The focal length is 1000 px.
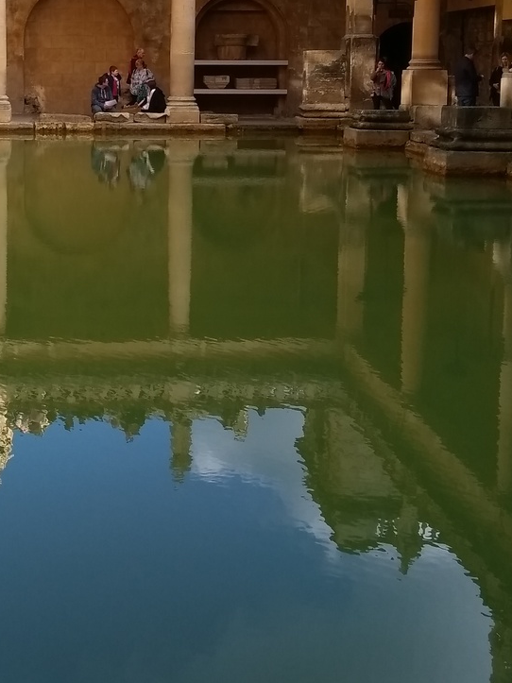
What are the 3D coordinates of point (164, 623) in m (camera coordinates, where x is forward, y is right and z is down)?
(2.89, -0.26, 0.76)

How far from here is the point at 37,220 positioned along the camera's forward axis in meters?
9.03

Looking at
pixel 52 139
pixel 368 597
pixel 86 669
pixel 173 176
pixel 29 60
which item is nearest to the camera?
pixel 86 669

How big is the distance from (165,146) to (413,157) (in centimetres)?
431

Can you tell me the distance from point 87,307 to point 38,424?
6.10ft

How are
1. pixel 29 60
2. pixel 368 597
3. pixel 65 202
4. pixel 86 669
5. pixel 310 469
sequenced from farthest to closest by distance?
pixel 29 60
pixel 65 202
pixel 310 469
pixel 368 597
pixel 86 669

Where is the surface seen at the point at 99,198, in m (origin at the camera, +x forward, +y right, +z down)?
(10.48, -1.67, -1.52)

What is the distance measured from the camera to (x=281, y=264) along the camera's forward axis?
757cm

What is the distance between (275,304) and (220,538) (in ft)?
10.2

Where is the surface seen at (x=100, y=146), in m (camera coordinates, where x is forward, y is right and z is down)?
(16.66, -2.65, -3.32)

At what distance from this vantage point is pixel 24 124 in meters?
18.9

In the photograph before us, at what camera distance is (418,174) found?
13298 millimetres

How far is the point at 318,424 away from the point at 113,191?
7.14 metres

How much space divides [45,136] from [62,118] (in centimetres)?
112

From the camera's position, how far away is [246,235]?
865cm

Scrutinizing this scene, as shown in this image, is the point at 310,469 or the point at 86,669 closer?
the point at 86,669

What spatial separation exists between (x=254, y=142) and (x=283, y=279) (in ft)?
37.6

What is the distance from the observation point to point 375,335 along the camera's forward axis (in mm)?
5786

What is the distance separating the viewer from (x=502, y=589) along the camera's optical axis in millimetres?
3227

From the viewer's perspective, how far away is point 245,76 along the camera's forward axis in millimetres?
24113

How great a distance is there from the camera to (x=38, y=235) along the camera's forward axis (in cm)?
827

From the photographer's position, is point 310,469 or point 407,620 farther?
point 310,469

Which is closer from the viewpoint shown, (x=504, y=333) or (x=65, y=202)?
(x=504, y=333)
